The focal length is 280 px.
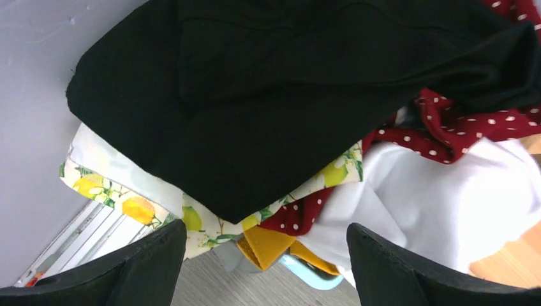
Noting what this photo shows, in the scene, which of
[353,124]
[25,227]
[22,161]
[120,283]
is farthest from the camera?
[25,227]

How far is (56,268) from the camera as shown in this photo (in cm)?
32.0

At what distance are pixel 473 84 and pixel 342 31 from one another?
3.15 inches

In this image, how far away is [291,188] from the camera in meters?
0.149

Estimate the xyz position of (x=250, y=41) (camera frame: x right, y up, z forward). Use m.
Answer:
(-0.011, 0.065, 0.158)

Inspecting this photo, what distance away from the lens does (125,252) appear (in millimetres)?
86

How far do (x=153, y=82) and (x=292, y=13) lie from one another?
0.091m

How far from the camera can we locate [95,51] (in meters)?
0.169

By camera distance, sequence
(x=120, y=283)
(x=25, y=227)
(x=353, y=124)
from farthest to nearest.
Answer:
1. (x=25, y=227)
2. (x=353, y=124)
3. (x=120, y=283)

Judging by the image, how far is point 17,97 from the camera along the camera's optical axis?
187 mm

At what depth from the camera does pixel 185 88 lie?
15.6cm

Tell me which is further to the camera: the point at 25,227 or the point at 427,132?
the point at 25,227

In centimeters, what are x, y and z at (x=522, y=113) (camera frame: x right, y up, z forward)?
(14.4, 2.4, 15.6)

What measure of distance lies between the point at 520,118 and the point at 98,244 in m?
0.399

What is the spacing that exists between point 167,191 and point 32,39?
0.125m

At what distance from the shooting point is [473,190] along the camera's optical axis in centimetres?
15.0

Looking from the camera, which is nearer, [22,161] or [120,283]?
[120,283]

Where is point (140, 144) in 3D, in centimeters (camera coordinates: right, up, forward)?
(-7.5, 0.6, 16.0)

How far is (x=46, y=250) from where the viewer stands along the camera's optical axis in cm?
32.0

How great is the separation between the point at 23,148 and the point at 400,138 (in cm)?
28.8

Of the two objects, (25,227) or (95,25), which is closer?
(95,25)

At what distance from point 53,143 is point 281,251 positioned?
0.230m

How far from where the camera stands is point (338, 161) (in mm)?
152
